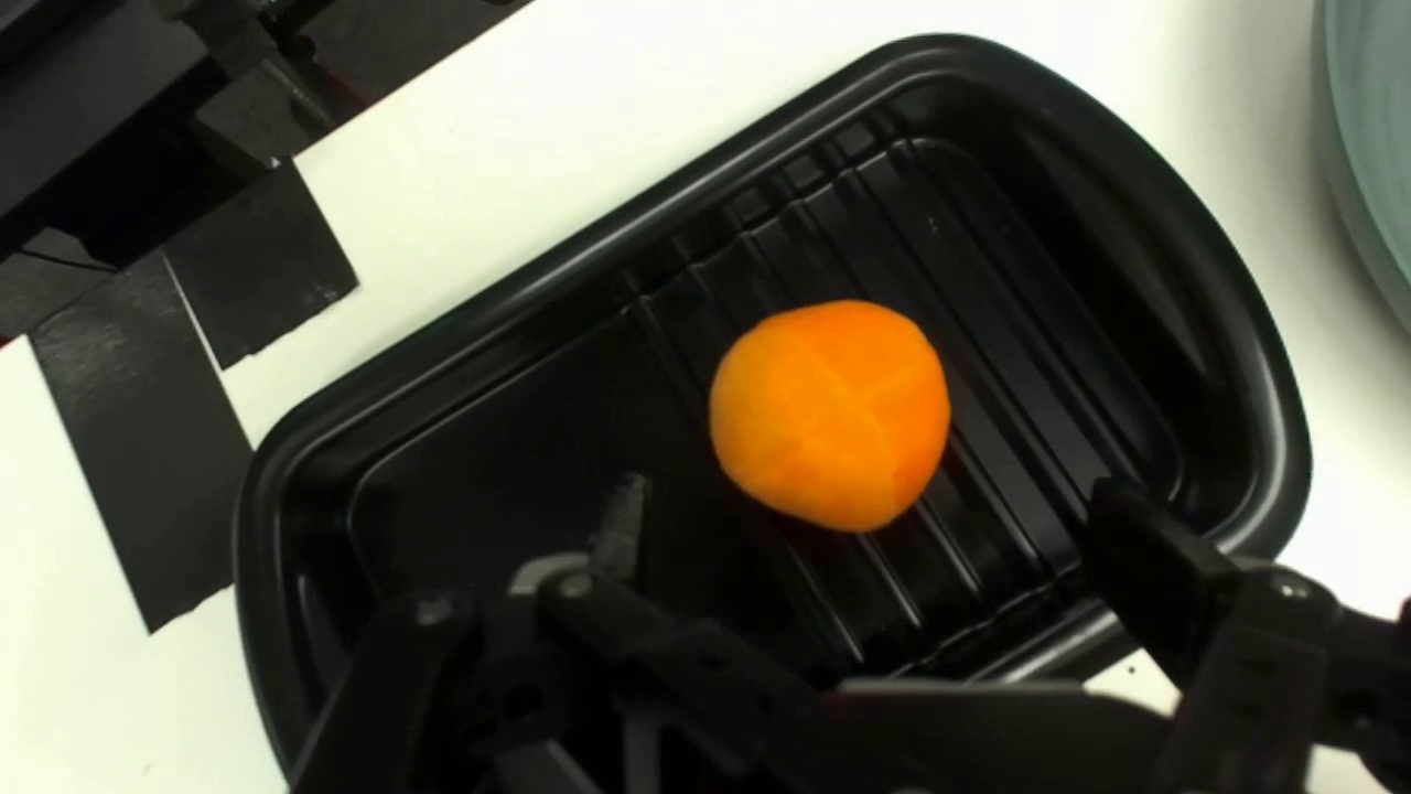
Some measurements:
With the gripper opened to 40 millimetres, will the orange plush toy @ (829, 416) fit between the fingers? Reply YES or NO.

NO

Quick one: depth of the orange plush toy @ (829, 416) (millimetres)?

The distance from the camera to the orange plush toy @ (829, 416) is 175 millimetres.

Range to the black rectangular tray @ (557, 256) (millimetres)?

From the lens, the black rectangular tray @ (557, 256) is about 207 millimetres away.

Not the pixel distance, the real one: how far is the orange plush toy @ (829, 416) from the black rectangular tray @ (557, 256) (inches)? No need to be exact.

From the orange plush toy @ (829, 416) to the black rectangular tray @ (557, 256) it is 3 inches.

